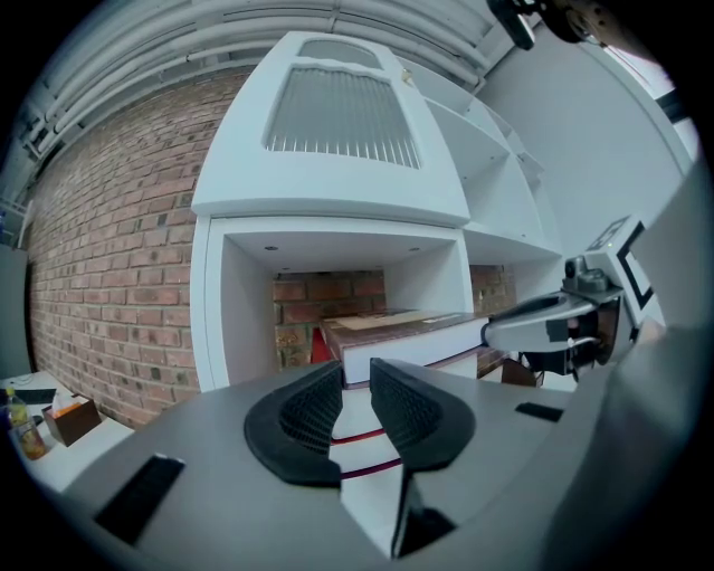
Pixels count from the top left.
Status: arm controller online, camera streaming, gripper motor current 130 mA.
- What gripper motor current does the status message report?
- 130 mA
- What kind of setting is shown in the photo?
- It is an indoor room with a brick wall and a white shelving cabinet.
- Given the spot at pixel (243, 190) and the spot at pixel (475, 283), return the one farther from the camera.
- The spot at pixel (475, 283) is further away.
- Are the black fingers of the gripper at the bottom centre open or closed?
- The gripper is slightly open, with a narrow gap between its fingers.
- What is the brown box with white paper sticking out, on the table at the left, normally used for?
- Dispensing tissues
